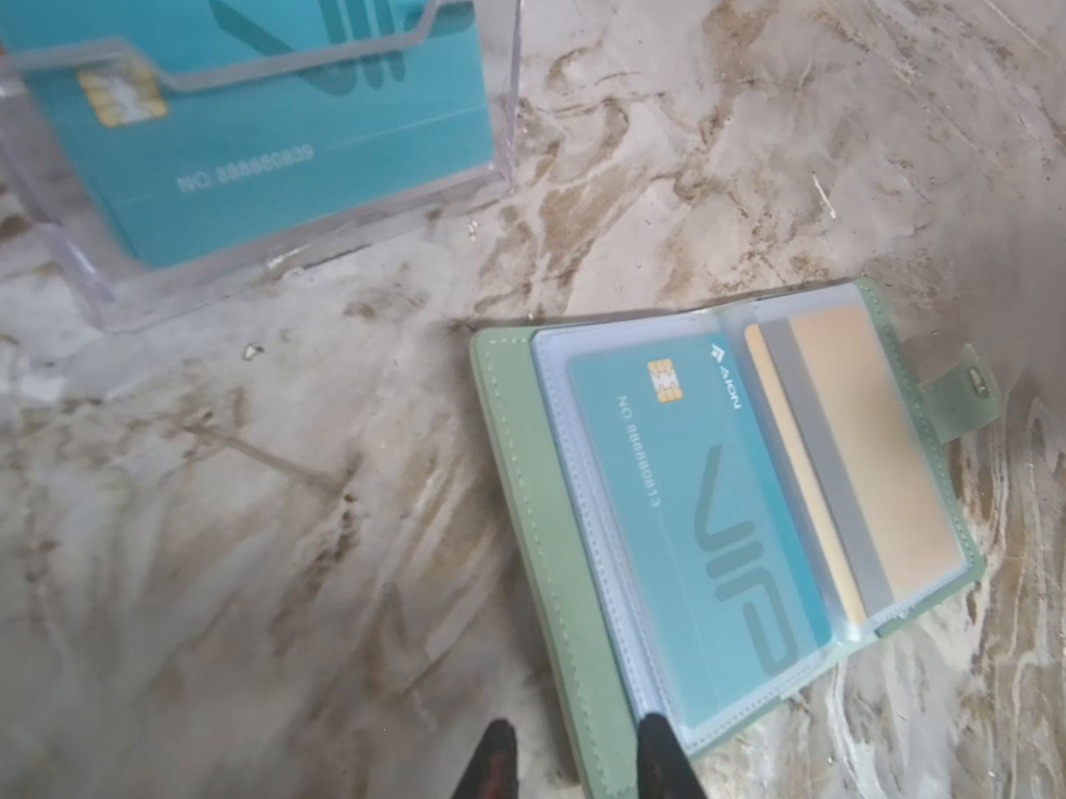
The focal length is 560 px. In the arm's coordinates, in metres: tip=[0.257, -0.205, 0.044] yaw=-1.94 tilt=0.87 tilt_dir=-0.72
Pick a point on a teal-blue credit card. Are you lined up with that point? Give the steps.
Teal-blue credit card: pixel (733, 608)
Going straight down, the gripper lands at: (509, 733)
Offset right in the image ≈ 0.054 m
Offset up in the image ≈ 0.024 m
Image right, in the arm's axes = (cos(yaw), sin(yaw)) = (cos(-1.94), sin(-1.94)) = (-0.361, -0.933)
Image up, in the arm's axes = (-sin(yaw), cos(yaw)) = (0.933, -0.361)
Move = offset right × image right + offset up × image up = 0.054 × (-0.361, -0.933) + 0.024 × (0.933, -0.361) = (0.003, -0.059) m
Goal = tip + move = (0.257, -0.205) + (0.003, -0.059) = (0.260, -0.264) m
Length of the move = √(0.003² + (-0.059)²) = 0.059 m
Lined up (within 0.02 m)? 0.059 ≥ 0.02, so no
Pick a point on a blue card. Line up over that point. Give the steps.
Blue card: pixel (217, 167)
Going straight down, the gripper lands at: (509, 733)
Offset right in the image ≈ -0.070 m
Offset up in the image ≈ 0.101 m
Image right, in the arm's axes = (cos(yaw), sin(yaw)) = (cos(-1.94), sin(-1.94)) = (-0.361, -0.933)
Image up, in the arm's axes = (-sin(yaw), cos(yaw)) = (0.933, -0.361)
Move = offset right × image right + offset up × image up = -0.070 × (-0.361, -0.933) + 0.101 × (0.933, -0.361) = (0.120, 0.029) m
Goal = tip + move = (0.257, -0.205) + (0.120, 0.029) = (0.377, -0.176) m
Length of the move = √(0.120² + 0.029²) = 0.123 m
Lined up already (within 0.02 m)? 0.123 ≥ 0.02, so no
